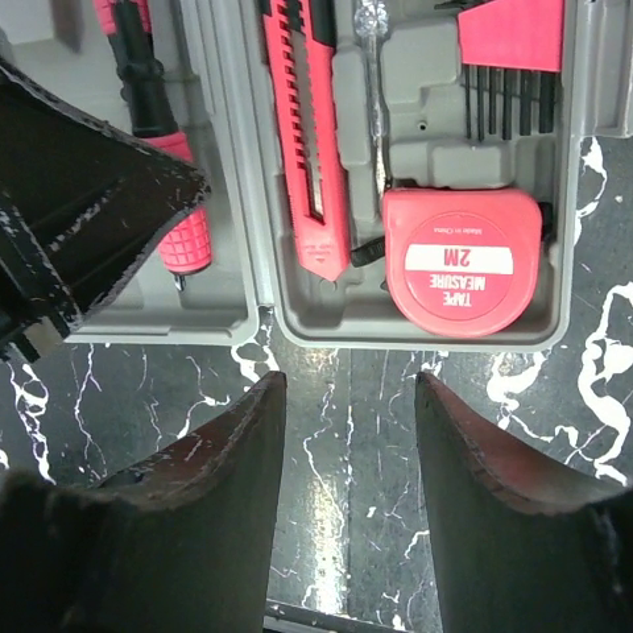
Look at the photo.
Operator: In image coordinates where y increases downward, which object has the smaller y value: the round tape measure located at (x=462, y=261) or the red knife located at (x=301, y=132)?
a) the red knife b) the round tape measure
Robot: a
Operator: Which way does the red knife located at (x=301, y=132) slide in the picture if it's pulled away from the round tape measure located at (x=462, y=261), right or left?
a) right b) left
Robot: b
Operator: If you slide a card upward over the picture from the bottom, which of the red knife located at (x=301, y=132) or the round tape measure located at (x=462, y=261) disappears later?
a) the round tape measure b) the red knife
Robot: b
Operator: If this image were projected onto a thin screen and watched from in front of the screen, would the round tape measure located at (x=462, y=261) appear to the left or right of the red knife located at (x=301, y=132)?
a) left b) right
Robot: b
